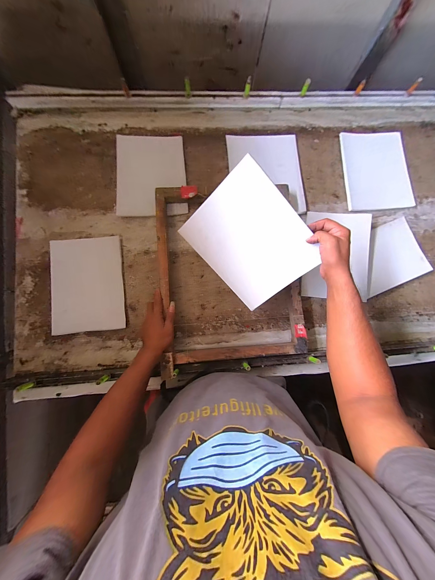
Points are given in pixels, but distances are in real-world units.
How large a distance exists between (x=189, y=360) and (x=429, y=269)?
765 millimetres

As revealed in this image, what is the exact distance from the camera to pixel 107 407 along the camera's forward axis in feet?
1.276

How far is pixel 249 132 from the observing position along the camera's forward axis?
66.6 cm

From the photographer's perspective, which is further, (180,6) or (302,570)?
(180,6)

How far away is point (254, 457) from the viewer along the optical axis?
267 millimetres

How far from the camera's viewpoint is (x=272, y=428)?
0.325 metres

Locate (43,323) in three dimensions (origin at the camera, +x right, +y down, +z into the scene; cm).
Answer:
(-48.7, 9.3, 58.0)

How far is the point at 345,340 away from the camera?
39.3 centimetres

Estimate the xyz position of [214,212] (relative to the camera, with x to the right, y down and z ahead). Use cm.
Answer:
(-0.6, -17.7, 47.3)

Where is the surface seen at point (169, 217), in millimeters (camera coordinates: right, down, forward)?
(-150, -225, 642)

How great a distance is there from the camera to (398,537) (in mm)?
174

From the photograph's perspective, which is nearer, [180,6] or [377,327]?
[377,327]

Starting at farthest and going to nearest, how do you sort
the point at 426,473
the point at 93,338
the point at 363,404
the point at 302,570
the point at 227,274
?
the point at 93,338 → the point at 227,274 → the point at 363,404 → the point at 426,473 → the point at 302,570

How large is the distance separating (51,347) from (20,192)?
1.506 ft

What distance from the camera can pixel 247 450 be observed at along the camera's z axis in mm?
280

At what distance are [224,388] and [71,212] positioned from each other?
0.652 metres

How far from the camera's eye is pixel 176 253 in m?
0.632

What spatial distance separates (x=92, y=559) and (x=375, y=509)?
10.81 inches

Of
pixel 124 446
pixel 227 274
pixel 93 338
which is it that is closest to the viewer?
pixel 124 446

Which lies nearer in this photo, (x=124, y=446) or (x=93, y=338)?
(x=124, y=446)

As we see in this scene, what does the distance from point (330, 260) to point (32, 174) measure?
842 millimetres

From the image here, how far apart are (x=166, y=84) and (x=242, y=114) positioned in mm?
523

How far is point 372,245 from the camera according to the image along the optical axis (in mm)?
639
